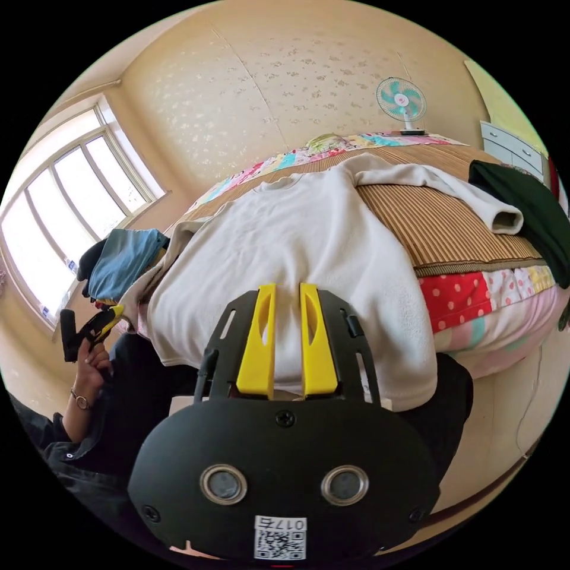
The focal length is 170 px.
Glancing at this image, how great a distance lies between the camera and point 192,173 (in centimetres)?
156.2

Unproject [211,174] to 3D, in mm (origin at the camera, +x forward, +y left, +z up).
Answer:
(1572, 869, 1367)

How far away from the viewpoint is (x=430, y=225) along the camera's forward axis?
0.180 m

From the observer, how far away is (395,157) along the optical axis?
1.414ft

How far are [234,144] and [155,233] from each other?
58.80 inches

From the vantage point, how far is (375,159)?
1.057 feet

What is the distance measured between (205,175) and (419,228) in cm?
222.6

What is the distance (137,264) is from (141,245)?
0.306ft

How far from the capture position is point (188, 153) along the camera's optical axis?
4.450 feet

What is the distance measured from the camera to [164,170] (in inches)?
55.97

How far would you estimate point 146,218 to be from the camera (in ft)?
4.340

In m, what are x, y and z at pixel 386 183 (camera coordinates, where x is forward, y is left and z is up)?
(0.299, -0.237, 0.250)

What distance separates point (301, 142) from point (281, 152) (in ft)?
0.730

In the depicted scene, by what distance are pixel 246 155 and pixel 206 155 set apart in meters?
0.491

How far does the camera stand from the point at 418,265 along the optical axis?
5.99 inches

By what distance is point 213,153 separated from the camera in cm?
137.4

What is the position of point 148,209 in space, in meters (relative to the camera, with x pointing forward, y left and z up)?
(1.330, 1.497, 0.881)
